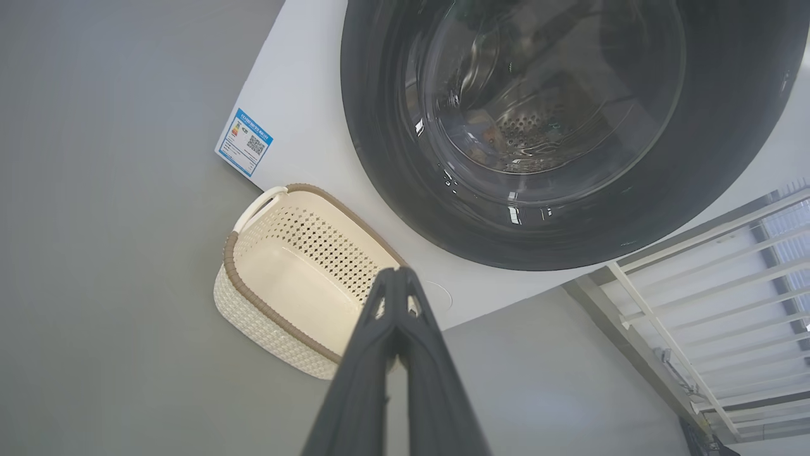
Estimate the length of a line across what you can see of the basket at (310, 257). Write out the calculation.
True size: about 22.4 cm
Endpoints: (256, 342), (344, 206)
Apparent size = sqrt((344 - 256)^2 + (342 - 206)^2) = 162 px
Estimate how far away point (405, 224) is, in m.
0.512
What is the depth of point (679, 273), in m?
1.142
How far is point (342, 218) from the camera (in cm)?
50.7
